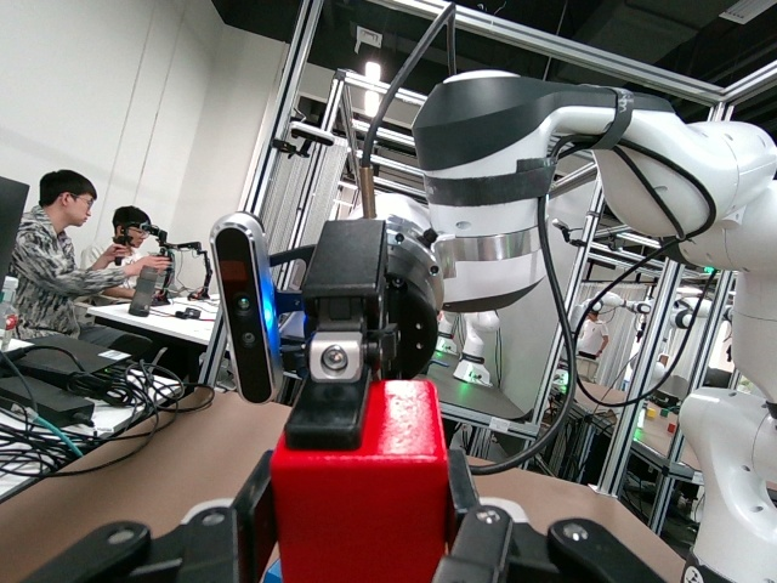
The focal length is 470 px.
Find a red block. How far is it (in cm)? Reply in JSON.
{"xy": [359, 515], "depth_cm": 13.1}
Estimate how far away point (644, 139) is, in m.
0.416
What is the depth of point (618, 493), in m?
1.437
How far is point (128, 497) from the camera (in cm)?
71.0
